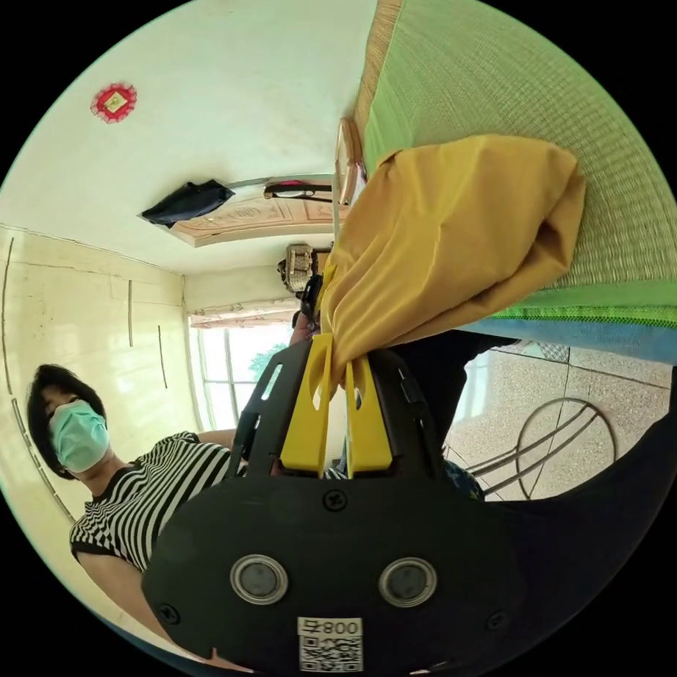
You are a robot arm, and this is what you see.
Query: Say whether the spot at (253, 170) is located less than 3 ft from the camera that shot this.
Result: no
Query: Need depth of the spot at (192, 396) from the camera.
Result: 13.7 ft from the camera.
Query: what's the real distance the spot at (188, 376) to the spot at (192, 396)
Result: ~1.7 ft
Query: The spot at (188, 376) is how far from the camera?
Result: It's roughly 13.6 ft from the lens.
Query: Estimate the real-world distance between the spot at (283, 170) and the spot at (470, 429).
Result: Looks like 8.7 ft.
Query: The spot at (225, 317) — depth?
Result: Looks like 13.5 ft.
